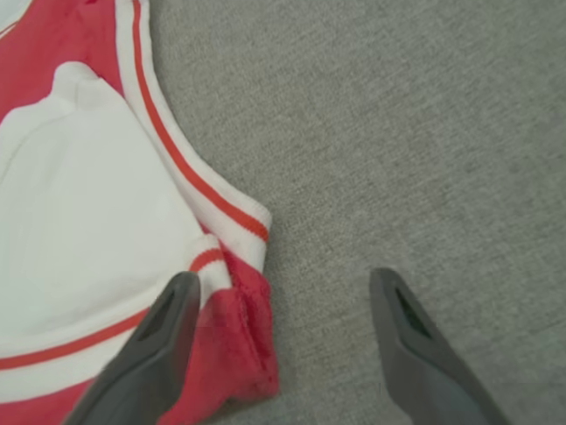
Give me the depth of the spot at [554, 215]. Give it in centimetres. 10.0
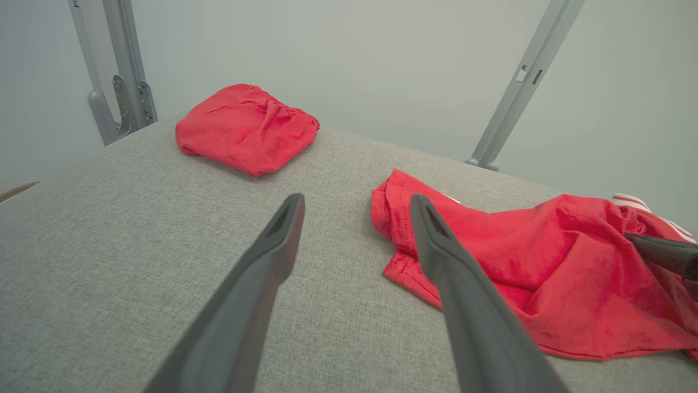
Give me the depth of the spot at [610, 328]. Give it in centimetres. 20.4
